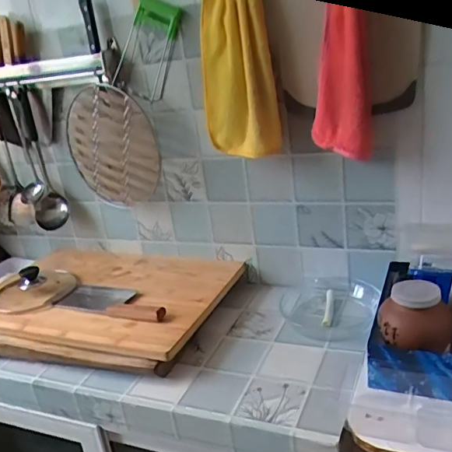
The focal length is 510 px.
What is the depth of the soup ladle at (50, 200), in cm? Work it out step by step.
Endpoints: (23, 86), (56, 230)
True span ≈ 34.7 cm
Span in the image = √((56 − 23)² + (230 − 86)²) = 148 px
Distance from the camera = focal length × true span ÷ span in the image = 510 × 34.7 ÷ 148 = 119.6 cm
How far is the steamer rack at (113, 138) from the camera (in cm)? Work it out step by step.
Endpoints: (113, 86), (113, 205)
True span ≈ 26.2 cm
Span in the image = 205 − 86 = 119 px
Distance from the camera = focal length × true span ÷ span in the image = 510 × 26.2 ÷ 119 = 112.3 cm
